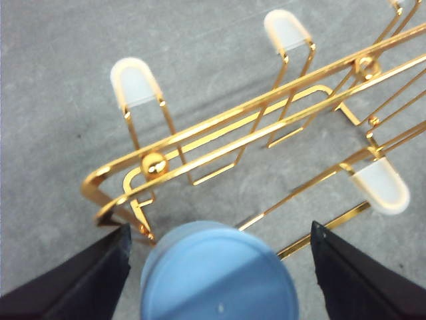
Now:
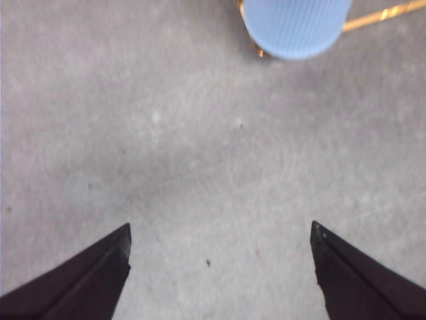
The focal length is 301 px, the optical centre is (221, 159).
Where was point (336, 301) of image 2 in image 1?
on the gripper
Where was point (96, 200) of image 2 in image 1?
out of view
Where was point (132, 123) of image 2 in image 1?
out of view
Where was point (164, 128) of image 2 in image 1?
out of view
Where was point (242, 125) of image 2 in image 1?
out of view
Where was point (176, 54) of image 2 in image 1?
out of view
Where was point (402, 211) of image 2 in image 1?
out of view
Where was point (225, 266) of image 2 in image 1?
out of view
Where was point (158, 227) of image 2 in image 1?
out of view
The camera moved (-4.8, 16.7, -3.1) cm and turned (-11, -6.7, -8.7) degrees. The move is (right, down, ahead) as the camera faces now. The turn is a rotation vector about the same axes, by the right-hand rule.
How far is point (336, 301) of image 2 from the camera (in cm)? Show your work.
In image 1: it moves with the camera, so can't triangulate
Depth by eye ≈ 10.3 cm
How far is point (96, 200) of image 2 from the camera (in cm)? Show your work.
In image 1: out of view, so can't triangulate
Depth by eye ≈ 27.1 cm
